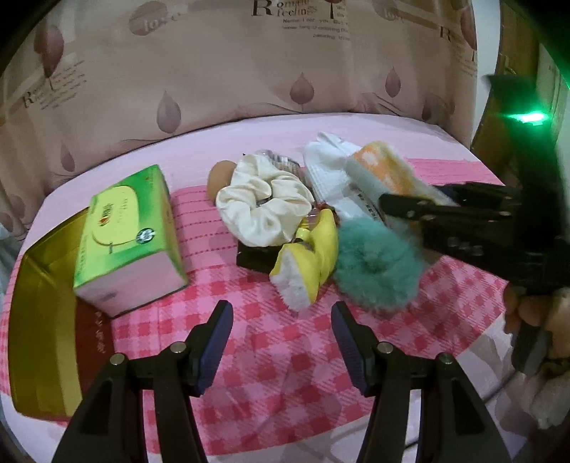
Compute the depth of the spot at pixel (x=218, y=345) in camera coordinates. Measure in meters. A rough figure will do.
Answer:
0.09 m
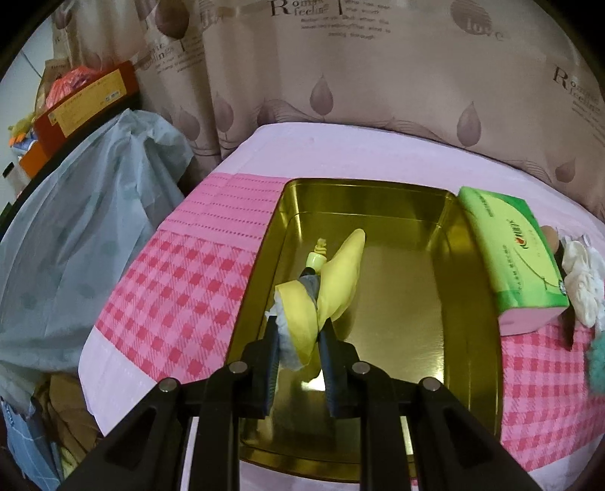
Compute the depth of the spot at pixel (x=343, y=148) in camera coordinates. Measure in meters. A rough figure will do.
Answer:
0.35 m
